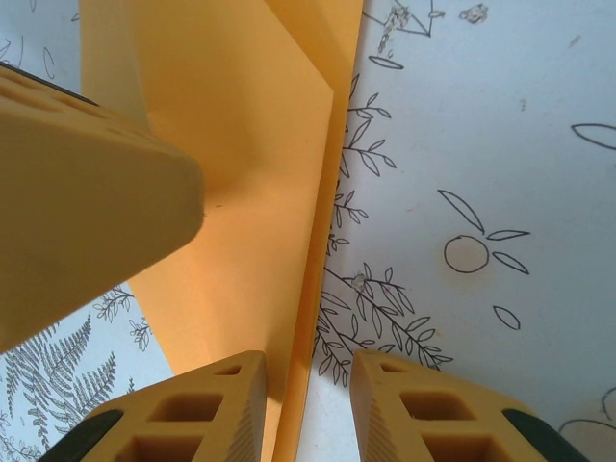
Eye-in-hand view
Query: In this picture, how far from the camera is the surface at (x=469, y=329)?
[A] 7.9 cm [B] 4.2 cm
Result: A
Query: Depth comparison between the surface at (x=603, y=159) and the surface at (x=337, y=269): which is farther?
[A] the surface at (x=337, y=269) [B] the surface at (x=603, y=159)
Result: A
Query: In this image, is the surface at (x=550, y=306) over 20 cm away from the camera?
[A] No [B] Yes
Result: A
